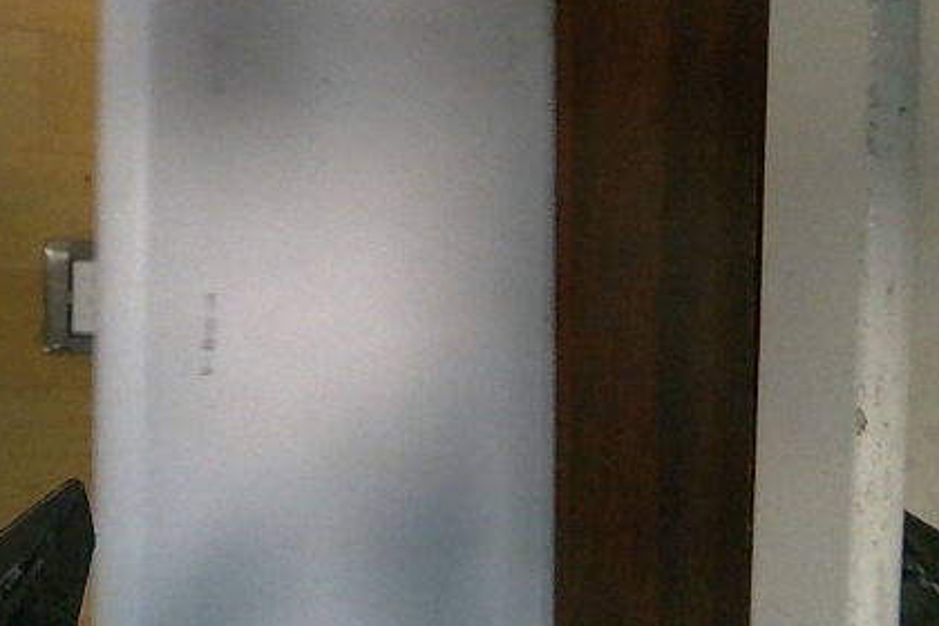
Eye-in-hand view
Tell me how the hand must move, in its own frame, to be at the spot at (828, 320). In cm, please.
right 3.7 cm / up 2.5 cm / back 0.0 cm
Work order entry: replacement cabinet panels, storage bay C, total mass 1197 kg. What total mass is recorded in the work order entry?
The recorded total mass is 1197 kg.
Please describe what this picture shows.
The picture shows a close view of a smooth, pale grey panel beside a dark brown strip and an off-white, scuffed surface, with a yellowish wooden surface at the left.
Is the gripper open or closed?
The gripper is open.
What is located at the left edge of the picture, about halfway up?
A metallic rectangular frame with a white centre
